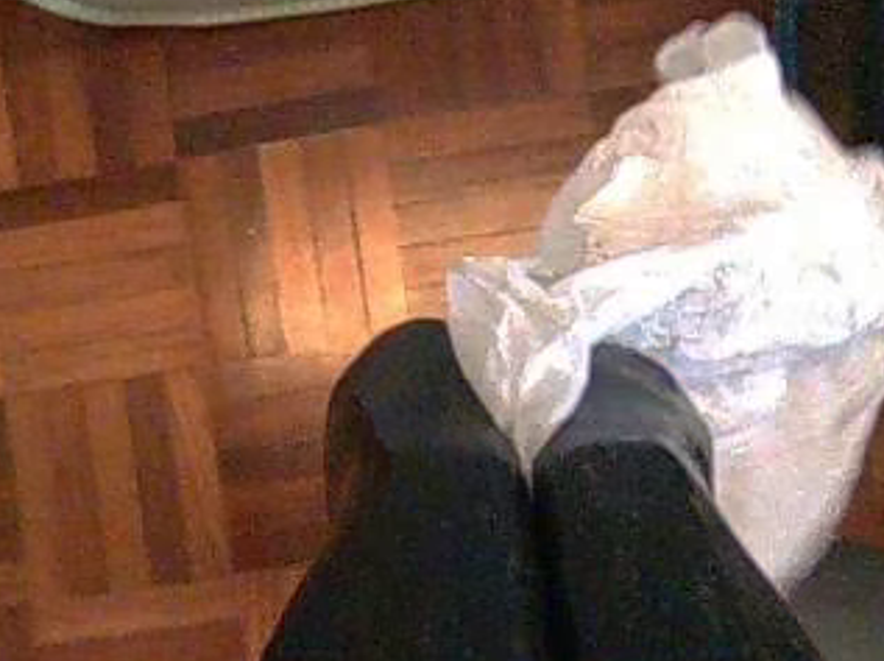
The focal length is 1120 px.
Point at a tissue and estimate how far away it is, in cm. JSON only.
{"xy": [732, 294], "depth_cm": 10.6}
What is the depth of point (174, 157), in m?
0.666
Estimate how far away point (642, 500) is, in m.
0.068
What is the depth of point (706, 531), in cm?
6.7
